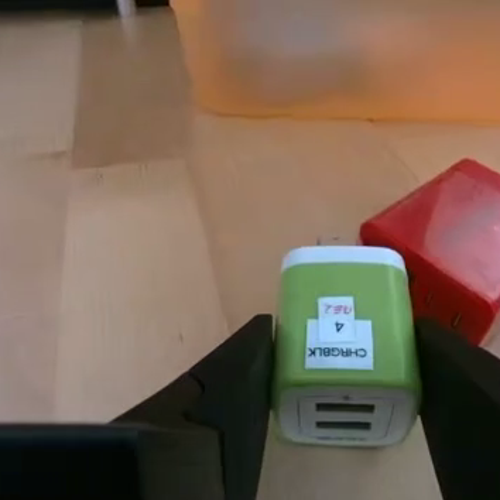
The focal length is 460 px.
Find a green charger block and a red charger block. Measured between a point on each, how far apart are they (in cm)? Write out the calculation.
Green charger block: pixel (346, 383), depth ≈ 8.9 cm
Red charger block: pixel (482, 236), depth ≈ 12.9 cm
Difference across the image ≈ 5.3 cm
Depth difference = 12.9 - 8.9 = 4.0 cm
Distance = √(difference across the image² + depth difference²) = √(5.3² + 4.0²) = 6.6 cm
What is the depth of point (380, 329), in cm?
9.6
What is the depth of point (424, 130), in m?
0.227
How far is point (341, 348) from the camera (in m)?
0.094
